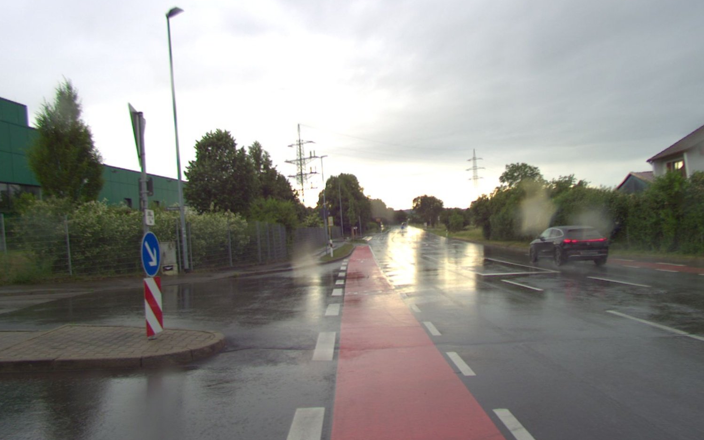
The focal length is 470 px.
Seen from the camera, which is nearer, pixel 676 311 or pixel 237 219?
pixel 676 311

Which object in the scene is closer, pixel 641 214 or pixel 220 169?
pixel 641 214

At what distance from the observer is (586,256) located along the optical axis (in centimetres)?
1675

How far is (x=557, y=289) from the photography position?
1189 cm

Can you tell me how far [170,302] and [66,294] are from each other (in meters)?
4.54

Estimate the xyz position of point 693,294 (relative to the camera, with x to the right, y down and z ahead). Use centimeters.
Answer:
(1431, 303, 1944)

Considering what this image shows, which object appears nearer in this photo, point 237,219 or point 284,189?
point 237,219

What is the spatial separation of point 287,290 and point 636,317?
1000 inches

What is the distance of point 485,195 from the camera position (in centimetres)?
4916

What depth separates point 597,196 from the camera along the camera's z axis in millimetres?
26510

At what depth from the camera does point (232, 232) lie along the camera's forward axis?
21.8 m

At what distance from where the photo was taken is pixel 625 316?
787 cm

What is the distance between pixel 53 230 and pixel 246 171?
39.2ft

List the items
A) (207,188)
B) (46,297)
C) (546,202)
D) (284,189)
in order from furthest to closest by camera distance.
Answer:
1. (284,189)
2. (546,202)
3. (207,188)
4. (46,297)

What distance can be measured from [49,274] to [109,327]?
2.84 m

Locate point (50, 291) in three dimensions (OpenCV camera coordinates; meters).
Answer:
(-8.83, 2.05, 13.81)

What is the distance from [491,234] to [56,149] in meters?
38.1

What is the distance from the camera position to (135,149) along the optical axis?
20.5 ft

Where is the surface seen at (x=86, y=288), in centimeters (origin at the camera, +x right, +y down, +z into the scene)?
(-870, 217, 1544)

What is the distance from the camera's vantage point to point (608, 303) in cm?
1653

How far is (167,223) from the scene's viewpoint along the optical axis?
18590 mm

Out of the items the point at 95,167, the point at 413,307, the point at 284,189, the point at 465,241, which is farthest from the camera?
the point at 465,241

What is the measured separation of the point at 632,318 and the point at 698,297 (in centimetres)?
1511
